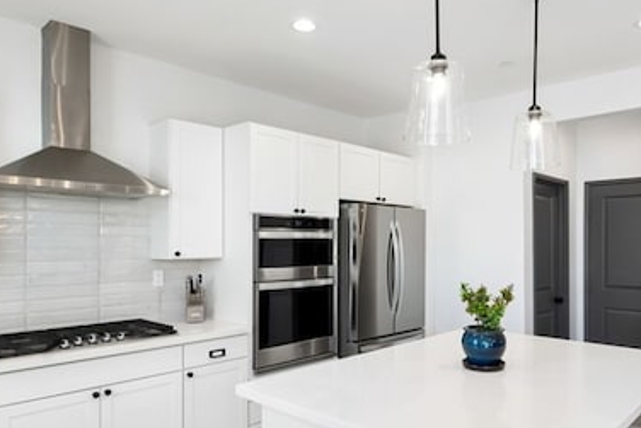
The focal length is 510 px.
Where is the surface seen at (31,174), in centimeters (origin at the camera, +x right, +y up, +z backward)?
(-146, 19, -277)

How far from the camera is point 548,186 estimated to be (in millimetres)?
4508

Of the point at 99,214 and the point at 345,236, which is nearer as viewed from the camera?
the point at 99,214

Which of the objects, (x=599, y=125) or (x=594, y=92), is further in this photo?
(x=599, y=125)

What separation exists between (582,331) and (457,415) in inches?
157

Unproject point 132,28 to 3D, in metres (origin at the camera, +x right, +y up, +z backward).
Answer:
(-1.06, 1.06, -3.12)

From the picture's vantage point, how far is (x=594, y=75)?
3650mm

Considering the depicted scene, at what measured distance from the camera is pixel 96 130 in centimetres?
340

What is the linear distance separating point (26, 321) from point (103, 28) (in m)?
1.74

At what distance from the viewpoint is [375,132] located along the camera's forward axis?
512 cm

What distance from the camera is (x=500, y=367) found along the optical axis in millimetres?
2043

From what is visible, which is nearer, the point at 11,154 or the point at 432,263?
the point at 11,154

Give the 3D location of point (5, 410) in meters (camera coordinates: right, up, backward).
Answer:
(-1.42, -0.90, -2.41)

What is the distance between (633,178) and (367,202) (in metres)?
2.51

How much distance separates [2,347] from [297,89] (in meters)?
2.71

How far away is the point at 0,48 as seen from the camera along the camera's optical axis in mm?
3055

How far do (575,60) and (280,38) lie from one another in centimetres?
198

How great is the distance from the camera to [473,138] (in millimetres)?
4332

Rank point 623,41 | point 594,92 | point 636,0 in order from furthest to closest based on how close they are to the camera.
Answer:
1. point 594,92
2. point 623,41
3. point 636,0

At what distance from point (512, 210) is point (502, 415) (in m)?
2.81

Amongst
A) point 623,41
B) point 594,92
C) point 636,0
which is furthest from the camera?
point 594,92

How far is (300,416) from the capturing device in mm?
1574

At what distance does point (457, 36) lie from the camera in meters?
3.05
